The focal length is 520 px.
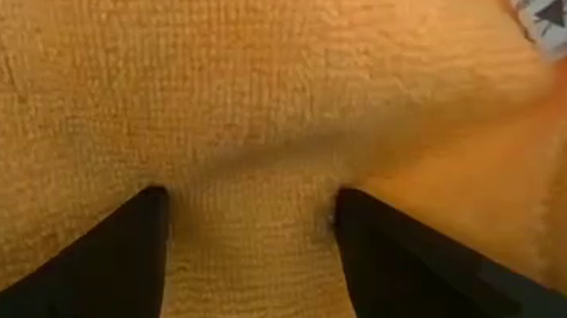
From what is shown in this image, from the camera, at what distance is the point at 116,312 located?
0.220ft

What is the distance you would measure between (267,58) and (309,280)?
5.1 cm

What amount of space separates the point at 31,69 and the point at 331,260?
74 mm

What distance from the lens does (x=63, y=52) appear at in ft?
0.301

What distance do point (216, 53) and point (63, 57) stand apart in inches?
1.13

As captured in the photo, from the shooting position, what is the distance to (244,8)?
95 millimetres

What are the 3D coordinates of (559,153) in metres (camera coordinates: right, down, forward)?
(0.059, -0.001, 0.121)

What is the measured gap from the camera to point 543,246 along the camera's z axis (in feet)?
0.397

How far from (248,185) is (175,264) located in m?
0.023

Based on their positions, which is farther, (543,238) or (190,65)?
(543,238)

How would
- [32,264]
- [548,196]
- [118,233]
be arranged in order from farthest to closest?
[548,196] > [32,264] > [118,233]

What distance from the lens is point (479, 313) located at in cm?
7.2

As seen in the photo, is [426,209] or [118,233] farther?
[426,209]

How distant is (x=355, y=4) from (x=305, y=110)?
2.2 cm

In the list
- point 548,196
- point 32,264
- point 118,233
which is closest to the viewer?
point 118,233

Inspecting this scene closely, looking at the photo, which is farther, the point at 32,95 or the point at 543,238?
the point at 543,238

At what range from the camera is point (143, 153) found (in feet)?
0.331

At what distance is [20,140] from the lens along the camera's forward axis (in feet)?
0.311

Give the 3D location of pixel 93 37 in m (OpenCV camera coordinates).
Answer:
(-0.035, -0.022, 0.092)

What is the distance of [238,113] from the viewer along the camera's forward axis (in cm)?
10.0

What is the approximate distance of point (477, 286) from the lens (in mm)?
74

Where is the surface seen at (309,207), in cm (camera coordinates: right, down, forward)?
(0.5, 1.0, 11.4)

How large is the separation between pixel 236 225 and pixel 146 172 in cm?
2.2
